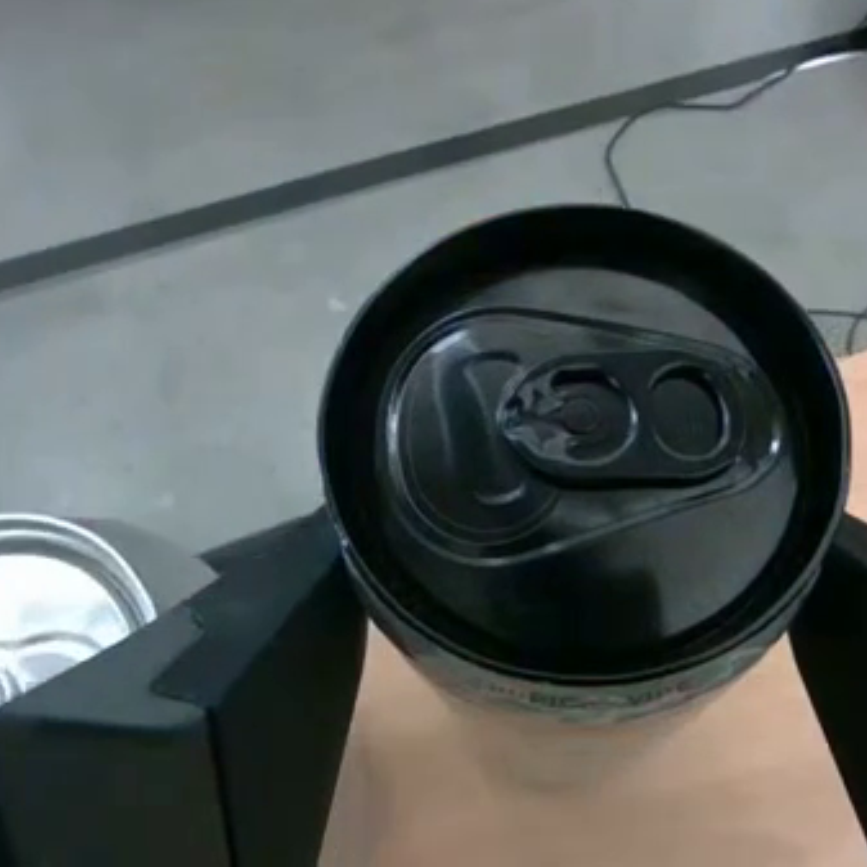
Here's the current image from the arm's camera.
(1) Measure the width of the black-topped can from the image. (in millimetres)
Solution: Around 56 millimeters, I'd say.
